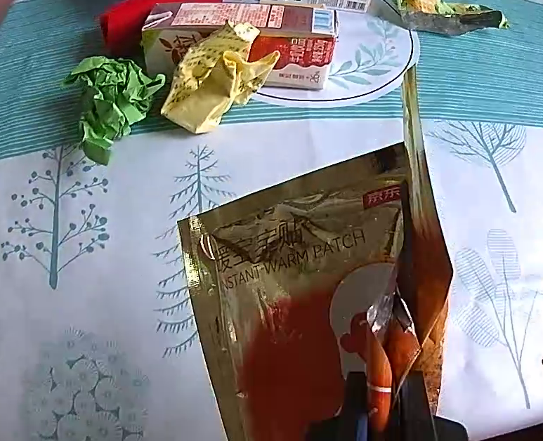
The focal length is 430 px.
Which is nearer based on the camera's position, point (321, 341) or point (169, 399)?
point (321, 341)

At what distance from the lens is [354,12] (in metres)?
0.37

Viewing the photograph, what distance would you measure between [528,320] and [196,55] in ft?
0.90

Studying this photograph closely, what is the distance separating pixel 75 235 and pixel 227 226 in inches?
6.13

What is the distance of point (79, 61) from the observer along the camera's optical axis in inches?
13.12

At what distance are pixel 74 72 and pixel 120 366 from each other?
19.6 cm

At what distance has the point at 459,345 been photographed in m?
0.23

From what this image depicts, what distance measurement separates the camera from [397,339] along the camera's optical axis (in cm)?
10.4

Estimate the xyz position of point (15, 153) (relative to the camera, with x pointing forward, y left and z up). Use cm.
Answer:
(28.9, 20.0, 5.6)

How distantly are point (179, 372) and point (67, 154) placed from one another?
0.572 ft

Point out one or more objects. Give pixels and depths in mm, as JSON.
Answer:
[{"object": "red wrapper", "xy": [146, 10], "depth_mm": 298}, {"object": "red-and-white carton", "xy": [265, 41], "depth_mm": 281}, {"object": "green snack wrapper", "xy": [447, 13], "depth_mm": 349}]

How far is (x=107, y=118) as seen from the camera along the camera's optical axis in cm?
25.3

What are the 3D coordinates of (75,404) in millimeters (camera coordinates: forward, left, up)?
(211, 116, -96)

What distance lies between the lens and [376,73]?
1.088ft

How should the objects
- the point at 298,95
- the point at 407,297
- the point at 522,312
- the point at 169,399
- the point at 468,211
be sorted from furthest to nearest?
the point at 298,95 → the point at 468,211 → the point at 522,312 → the point at 169,399 → the point at 407,297

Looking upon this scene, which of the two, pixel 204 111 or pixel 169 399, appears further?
pixel 204 111

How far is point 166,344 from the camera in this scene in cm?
22.8

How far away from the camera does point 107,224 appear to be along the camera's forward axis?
0.26 meters
